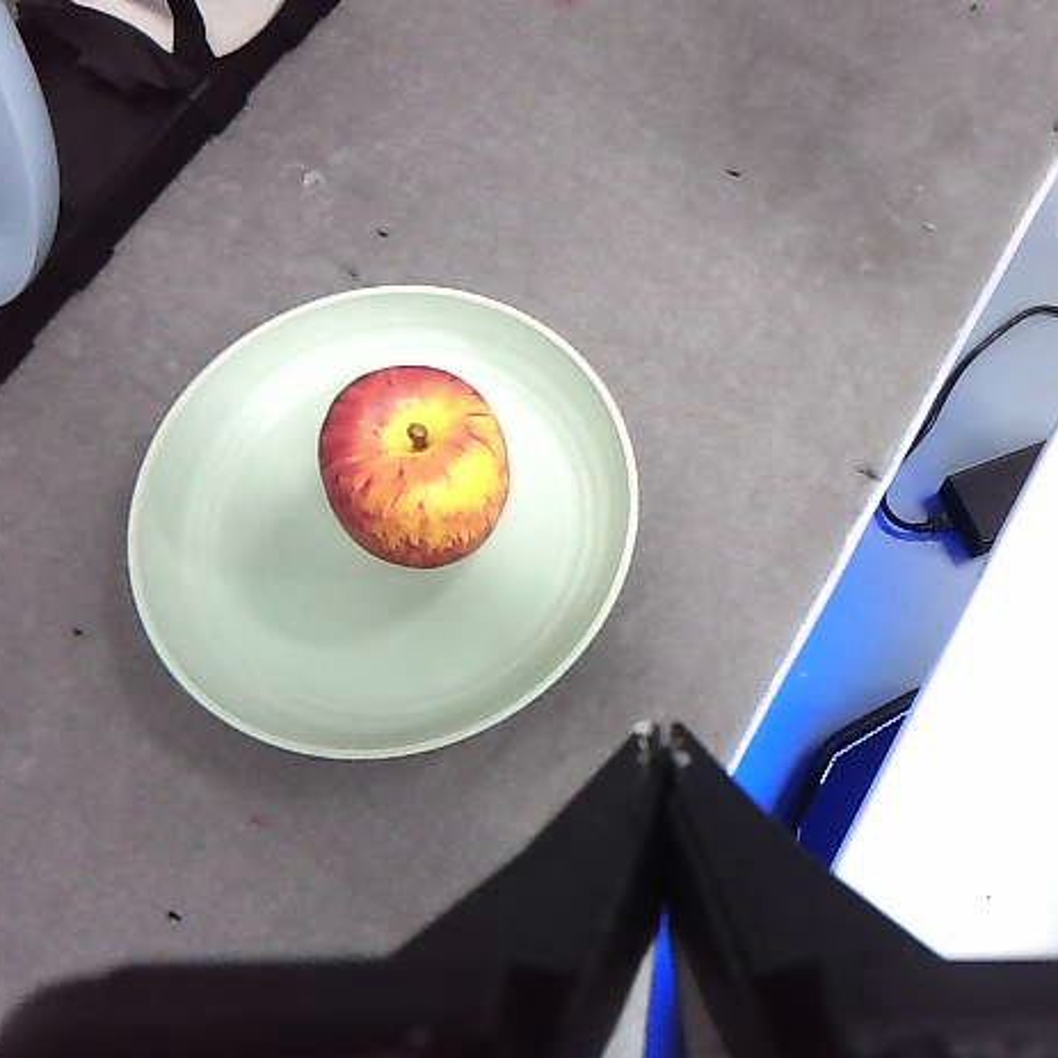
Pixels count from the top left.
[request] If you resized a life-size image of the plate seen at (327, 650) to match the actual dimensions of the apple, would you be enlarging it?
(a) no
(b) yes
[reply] a
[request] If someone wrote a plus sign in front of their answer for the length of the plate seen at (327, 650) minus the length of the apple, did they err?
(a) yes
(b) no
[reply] b
